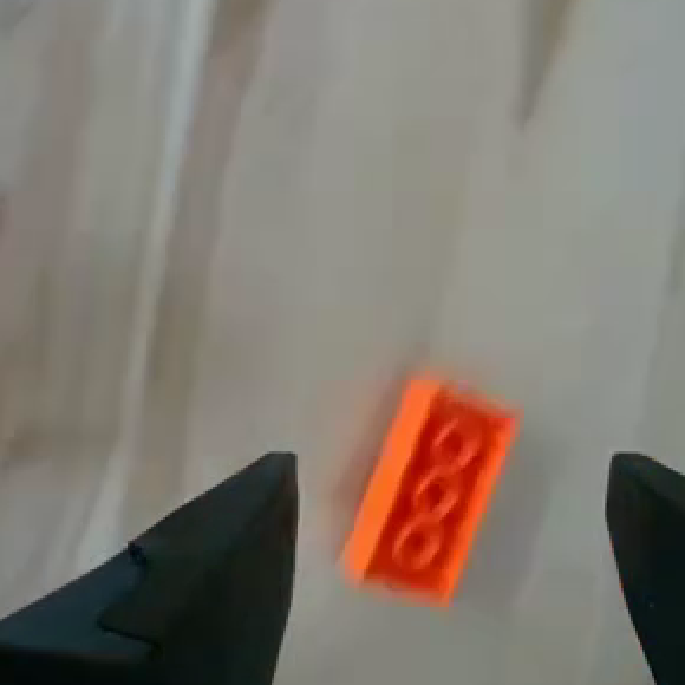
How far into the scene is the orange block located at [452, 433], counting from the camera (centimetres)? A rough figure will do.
24cm
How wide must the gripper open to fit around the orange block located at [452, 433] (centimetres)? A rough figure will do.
4cm
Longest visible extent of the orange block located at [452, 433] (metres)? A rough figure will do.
0.06m
